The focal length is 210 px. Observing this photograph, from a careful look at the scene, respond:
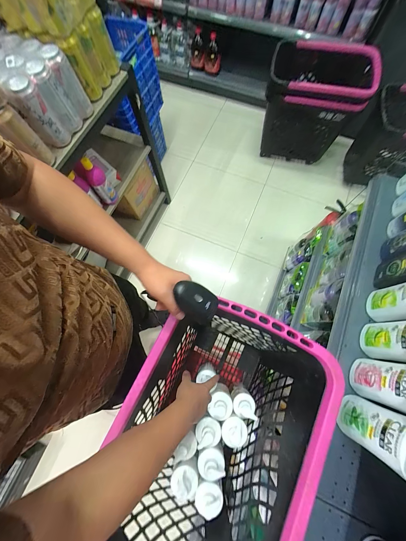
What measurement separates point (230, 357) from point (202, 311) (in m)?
0.561

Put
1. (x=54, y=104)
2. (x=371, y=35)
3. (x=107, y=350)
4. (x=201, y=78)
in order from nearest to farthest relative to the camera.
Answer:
(x=107, y=350) < (x=54, y=104) < (x=371, y=35) < (x=201, y=78)

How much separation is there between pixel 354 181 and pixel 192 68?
1.556m

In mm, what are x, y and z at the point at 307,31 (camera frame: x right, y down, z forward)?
(609, -1398, 1234)

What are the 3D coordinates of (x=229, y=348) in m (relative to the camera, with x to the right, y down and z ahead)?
(0.109, 0.317, 0.863)

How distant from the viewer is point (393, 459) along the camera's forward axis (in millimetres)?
334

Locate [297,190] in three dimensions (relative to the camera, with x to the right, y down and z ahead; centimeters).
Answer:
(70.0, -59.3, 156.0)

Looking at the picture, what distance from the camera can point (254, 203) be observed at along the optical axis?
1686 mm

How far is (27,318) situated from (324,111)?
1.579 metres

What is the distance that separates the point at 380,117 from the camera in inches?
43.24

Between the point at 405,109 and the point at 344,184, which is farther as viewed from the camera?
the point at 344,184

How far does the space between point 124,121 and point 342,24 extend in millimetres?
1256

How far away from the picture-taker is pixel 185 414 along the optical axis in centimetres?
43.1

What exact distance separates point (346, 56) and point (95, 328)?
170.2cm

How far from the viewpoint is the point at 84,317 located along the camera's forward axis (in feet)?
0.976

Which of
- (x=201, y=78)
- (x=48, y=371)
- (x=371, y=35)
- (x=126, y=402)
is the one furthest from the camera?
(x=201, y=78)

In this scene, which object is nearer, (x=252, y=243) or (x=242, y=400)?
(x=242, y=400)

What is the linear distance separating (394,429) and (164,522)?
574 mm

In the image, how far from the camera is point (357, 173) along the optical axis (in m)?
1.435

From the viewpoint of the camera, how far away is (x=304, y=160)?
1.568 m

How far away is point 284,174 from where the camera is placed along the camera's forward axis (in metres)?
1.585

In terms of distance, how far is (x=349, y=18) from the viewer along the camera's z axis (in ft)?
3.541

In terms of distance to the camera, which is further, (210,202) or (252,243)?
(210,202)
